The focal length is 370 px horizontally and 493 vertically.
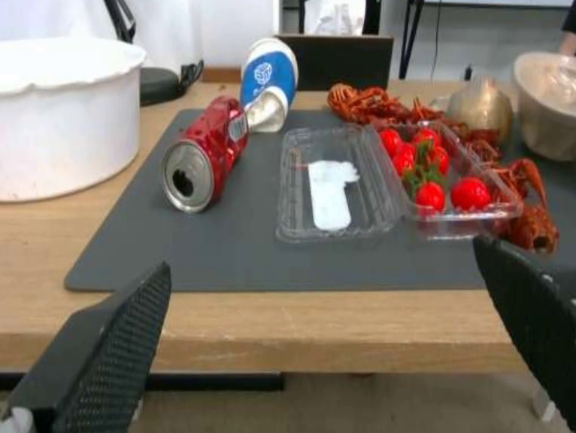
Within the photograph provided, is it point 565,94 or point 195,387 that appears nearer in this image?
point 565,94

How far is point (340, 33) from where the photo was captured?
74.1 centimetres

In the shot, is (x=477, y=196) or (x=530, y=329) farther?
(x=477, y=196)

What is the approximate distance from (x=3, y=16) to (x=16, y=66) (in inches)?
17.62

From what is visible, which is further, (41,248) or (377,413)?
(377,413)

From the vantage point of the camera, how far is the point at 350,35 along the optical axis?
0.742 meters

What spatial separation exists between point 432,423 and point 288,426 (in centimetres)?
43.6

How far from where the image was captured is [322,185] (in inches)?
15.23

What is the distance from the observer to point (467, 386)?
120.4cm

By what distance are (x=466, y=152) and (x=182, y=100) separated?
0.483 metres

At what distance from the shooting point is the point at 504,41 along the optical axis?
280.7 centimetres

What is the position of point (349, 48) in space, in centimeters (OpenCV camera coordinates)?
(11.7, -24.0, 70.8)

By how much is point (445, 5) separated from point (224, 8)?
227.2 centimetres

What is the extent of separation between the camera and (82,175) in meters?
0.381

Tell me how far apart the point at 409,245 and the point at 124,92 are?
311 millimetres

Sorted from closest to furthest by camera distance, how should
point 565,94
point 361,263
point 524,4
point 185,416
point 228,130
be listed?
point 361,263 < point 228,130 < point 565,94 < point 185,416 < point 524,4

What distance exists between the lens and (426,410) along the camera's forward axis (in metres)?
1.130

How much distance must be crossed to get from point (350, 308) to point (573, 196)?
313 millimetres

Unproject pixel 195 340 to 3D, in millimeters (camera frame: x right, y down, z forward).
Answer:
(-59, 60, 234)

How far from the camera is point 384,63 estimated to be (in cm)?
72.2

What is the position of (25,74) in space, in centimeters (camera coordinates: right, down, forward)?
(-34.0, -13.8, 47.6)

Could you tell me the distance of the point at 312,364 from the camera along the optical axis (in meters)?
0.237

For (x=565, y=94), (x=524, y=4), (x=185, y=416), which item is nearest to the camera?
(x=565, y=94)
